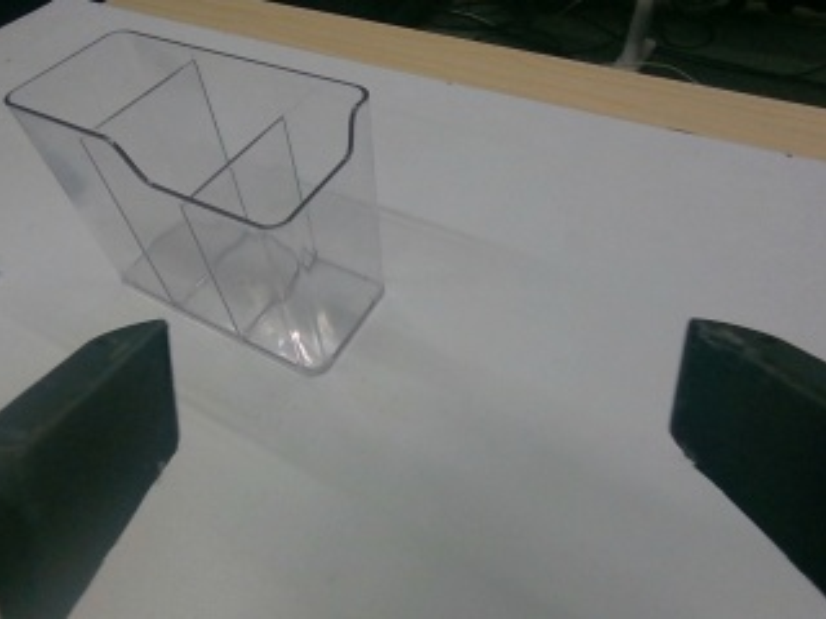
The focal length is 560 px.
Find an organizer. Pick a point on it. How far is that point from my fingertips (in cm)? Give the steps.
Where the fingertips would meet: at (414, 352), depth ≈ 11.2 cm
Organizer: at (202, 145), depth ≈ 24.2 cm
Ahead = object depth − fingertip depth = 24.2 − 11.2 = 13.0 cm
Right of the fingertips ≈ -8.1 cm
Down from the fingertips ≈ -8.0 cm
Distance = √(ahead² + right² + down²) = √(13.0² + (-8.1)² + (-8.0)²) = 17.3 cm
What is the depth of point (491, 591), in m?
0.179
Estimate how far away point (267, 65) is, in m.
0.201
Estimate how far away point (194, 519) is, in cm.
20.1
